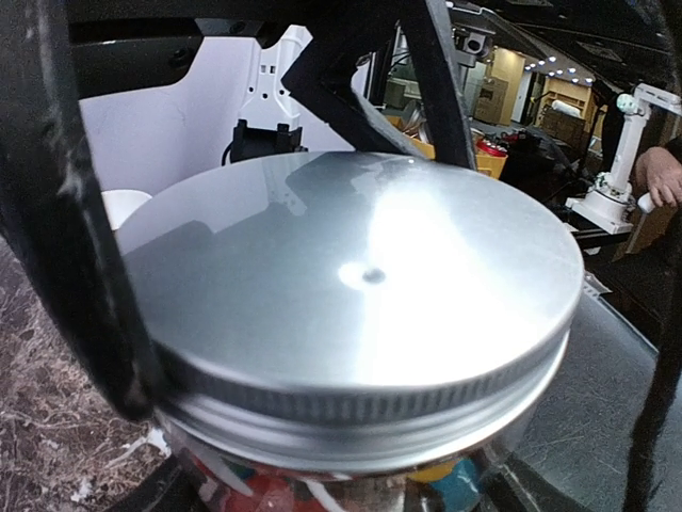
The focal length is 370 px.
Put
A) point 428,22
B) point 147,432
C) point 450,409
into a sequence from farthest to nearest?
1. point 147,432
2. point 428,22
3. point 450,409

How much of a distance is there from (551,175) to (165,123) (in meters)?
3.85

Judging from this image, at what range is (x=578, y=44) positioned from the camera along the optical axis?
3.75 m

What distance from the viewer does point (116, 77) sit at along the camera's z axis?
7.6 cm

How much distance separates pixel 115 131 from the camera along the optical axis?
51.0 cm

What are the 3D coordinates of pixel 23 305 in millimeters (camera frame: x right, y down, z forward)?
(-322, 50, 286)

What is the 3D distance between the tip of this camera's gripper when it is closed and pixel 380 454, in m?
0.07

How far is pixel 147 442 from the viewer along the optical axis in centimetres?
20.9

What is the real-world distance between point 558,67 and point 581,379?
4.99 m

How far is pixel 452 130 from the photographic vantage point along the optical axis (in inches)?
3.61

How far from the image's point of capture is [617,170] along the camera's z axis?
655 millimetres

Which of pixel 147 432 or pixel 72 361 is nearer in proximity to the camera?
pixel 147 432

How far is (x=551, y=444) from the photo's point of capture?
0.24 meters

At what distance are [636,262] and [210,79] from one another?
3.100ft

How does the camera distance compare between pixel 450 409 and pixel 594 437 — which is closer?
pixel 450 409

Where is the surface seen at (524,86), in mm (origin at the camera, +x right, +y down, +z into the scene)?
(2351, -2079, 3706)

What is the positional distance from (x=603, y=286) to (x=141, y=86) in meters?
0.66

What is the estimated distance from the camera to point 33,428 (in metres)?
0.19

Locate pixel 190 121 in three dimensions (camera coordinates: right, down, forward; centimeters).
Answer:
(-24.1, -23.2, 56.3)

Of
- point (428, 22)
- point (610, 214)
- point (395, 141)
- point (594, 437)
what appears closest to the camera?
point (428, 22)

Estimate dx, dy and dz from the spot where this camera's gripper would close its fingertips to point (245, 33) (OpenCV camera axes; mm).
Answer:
(-32, -131, 14)

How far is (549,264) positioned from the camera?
0.05 metres

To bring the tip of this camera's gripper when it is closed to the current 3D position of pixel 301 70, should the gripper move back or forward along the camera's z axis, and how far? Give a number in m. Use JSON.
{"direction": "forward", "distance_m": 0.024}

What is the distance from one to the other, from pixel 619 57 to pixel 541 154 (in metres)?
2.57

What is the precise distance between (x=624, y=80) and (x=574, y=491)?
19.421ft

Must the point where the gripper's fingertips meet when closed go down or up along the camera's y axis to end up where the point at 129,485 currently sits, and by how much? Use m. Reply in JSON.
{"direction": "down", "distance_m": 0.092}

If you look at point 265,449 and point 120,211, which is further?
point 120,211
